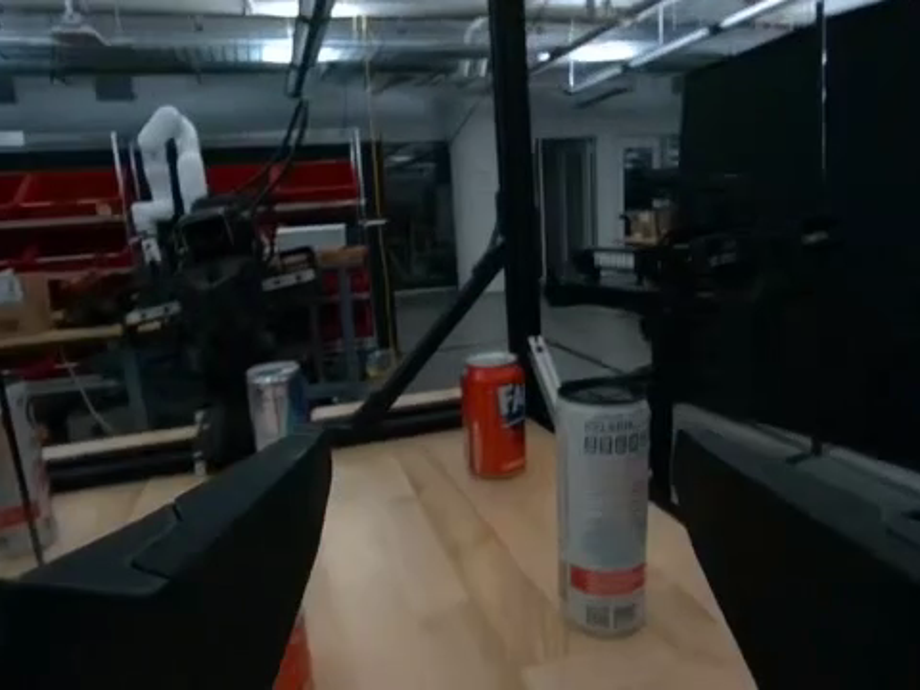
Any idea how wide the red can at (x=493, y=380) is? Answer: 63 millimeters.
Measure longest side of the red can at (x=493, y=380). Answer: 127 millimeters.
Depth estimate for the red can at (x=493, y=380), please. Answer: 622 millimeters.
